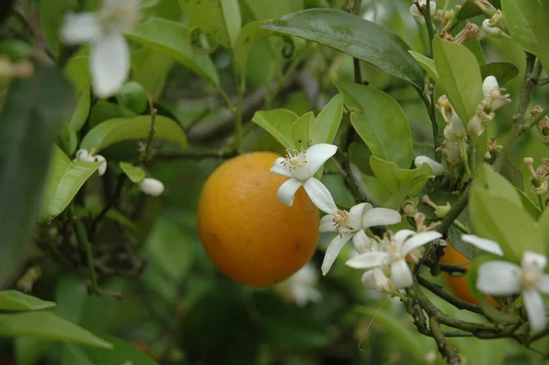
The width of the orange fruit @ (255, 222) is 68 millimetres.
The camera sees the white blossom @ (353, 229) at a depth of 451 millimetres.
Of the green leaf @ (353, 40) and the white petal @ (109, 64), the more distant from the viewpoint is the green leaf.
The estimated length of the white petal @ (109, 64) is 24 millimetres.
